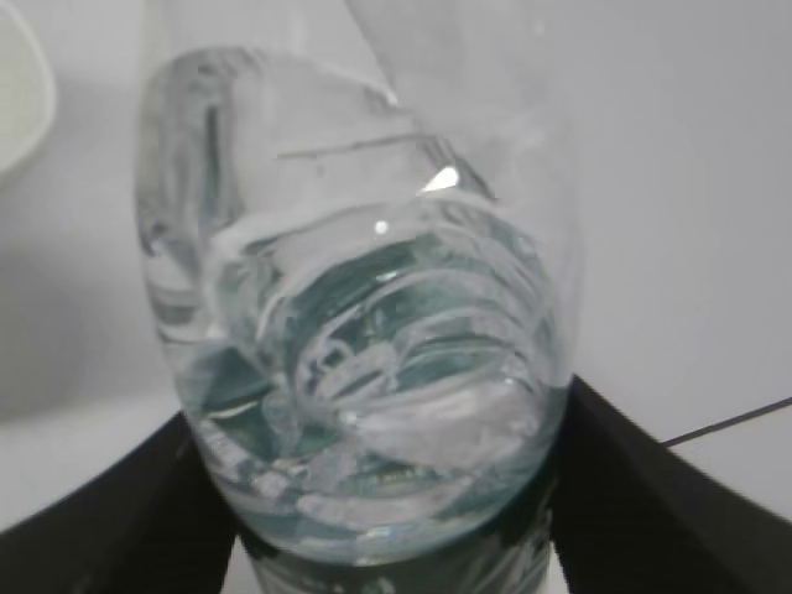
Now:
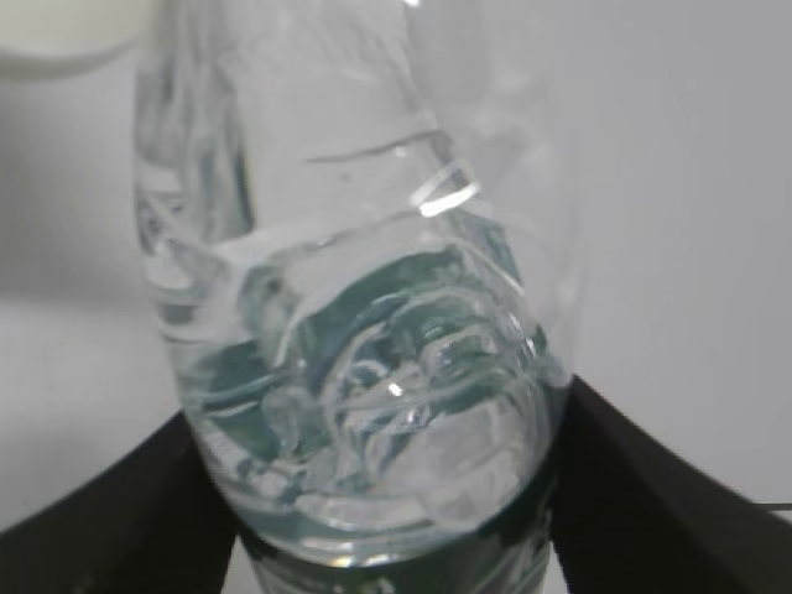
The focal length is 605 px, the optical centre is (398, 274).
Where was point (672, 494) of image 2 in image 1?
on the gripper
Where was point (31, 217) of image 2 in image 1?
[74, 353]
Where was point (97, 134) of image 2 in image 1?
[108, 259]
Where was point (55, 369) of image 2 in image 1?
hidden
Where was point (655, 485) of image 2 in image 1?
on the gripper
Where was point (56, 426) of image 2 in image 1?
hidden
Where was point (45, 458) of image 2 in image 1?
hidden
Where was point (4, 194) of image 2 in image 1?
[44, 344]
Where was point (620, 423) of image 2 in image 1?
on the gripper
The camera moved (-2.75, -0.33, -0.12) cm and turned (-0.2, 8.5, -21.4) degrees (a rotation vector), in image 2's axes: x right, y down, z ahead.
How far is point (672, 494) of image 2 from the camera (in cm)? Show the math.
In image 1: it moves with the camera, so can't triangulate
Depth by eye ≈ 7.5 cm
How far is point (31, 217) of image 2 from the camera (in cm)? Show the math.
In image 1: (74, 353)
Lens distortion: small
Without the rotation = (74, 353) rotated by (0.2, -8.5, 21.4) degrees = (-58, 205)
Disparity in x = -58 − 31 = -89 px
Pixels from centre = -58 − 398 = -456 px
Depth = (focal length × move right − pixels from centre × move ahead) ÷ disparity = (605 × (-2.75) − (-456) × (-0.12)) ÷ (-89) = (-1663.75 − 54.72) ÷ (-89) = -1718.47 ÷ (-89) = 19.3 cm
